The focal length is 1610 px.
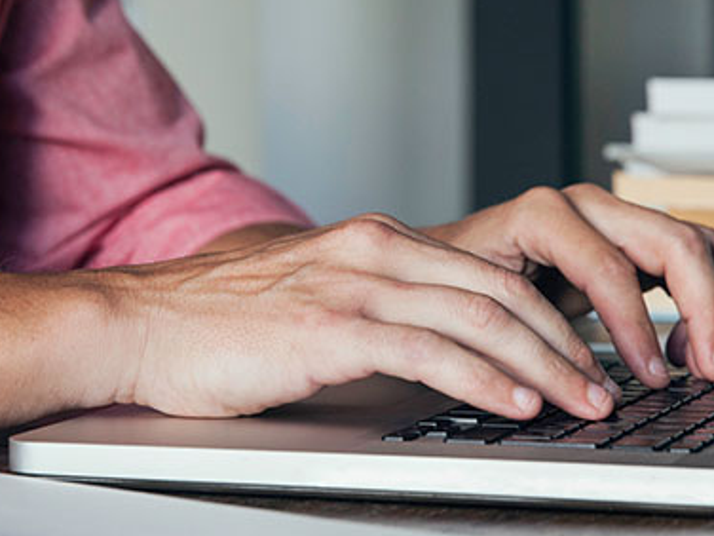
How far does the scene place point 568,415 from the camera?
67cm

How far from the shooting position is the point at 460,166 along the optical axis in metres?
3.22

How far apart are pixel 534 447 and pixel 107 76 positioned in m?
0.87

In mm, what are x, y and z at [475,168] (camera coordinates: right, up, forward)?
(196, 165, 2659)

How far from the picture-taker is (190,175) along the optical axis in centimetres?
137

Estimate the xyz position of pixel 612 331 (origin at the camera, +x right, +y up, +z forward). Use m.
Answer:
(0.12, -0.03, 0.77)

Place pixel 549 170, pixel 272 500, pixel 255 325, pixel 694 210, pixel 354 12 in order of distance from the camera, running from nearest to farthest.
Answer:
pixel 272 500 → pixel 255 325 → pixel 694 210 → pixel 549 170 → pixel 354 12

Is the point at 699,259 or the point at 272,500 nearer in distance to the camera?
the point at 272,500

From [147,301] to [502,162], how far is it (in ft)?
6.38

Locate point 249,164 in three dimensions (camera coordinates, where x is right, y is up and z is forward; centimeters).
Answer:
(-22, 21, 333)

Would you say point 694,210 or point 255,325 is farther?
point 694,210

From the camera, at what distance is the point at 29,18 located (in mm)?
1352

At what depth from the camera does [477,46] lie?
2.62m

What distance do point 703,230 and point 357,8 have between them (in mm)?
2374

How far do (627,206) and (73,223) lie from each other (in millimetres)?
667

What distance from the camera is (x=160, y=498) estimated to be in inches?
20.9

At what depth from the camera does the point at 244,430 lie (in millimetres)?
647

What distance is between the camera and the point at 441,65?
3.19 meters

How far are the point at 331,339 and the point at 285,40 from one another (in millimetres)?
2616

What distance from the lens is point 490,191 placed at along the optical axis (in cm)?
266

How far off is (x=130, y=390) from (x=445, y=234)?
28cm

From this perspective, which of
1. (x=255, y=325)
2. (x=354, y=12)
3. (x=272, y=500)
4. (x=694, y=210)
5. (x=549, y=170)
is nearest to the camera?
(x=272, y=500)
